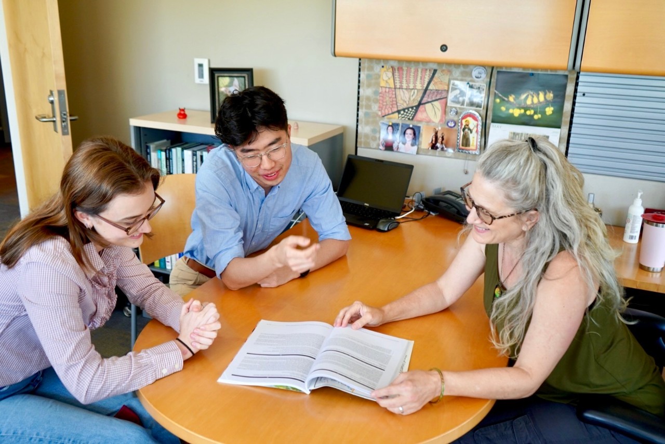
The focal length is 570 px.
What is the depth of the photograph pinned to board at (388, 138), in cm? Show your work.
Opposite edges: (389, 121), (389, 150)
Physical size parallel to the image plane ≈ 13.5 cm
Size in pixels = 150 - 121 = 29 px
Distance from the camera = focal length · physical size / size in pixels = 570 · 13.5 / 29 = 265.3 cm
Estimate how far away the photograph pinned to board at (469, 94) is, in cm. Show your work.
Opposite edges: (448, 93), (485, 96)
Physical size parallel to the image plane ≈ 15.9 cm
Size in pixels = √((485 - 448)² + (96 - 93)²) = 37 px
Distance from the camera = focal length · physical size / size in pixels = 570 · 15.9 / 37 = 244.9 cm
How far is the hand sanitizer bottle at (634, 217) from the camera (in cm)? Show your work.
Opposite edges: (640, 190), (630, 243)
Physical size parallel to the image plane ≈ 19.8 cm
Size in pixels = √((640 - 630)² + (243 - 190)²) = 54 px
Distance from the camera = focal length · physical size / size in pixels = 570 · 19.8 / 54 = 209.0 cm
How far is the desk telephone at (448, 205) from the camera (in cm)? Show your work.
Opposite edges: (424, 198), (467, 216)
Physical size parallel to the image plane ≈ 19.3 cm
Size in pixels = √((467 - 424)² + (216 - 198)²) = 47 px
Distance from the camera = focal length · physical size / size in pixels = 570 · 19.3 / 47 = 234.1 cm
